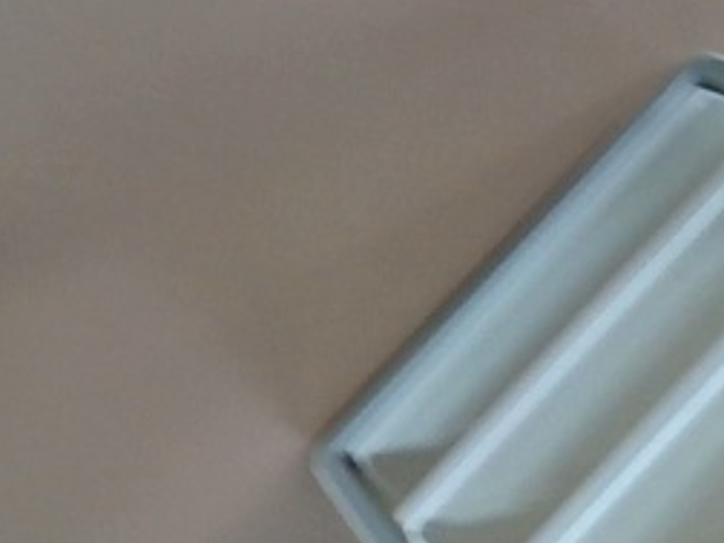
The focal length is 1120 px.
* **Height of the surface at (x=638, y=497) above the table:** 6.3 inches
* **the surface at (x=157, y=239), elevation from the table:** 0.0 inches
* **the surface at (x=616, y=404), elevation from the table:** 3.8 inches
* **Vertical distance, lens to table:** 17.0 inches
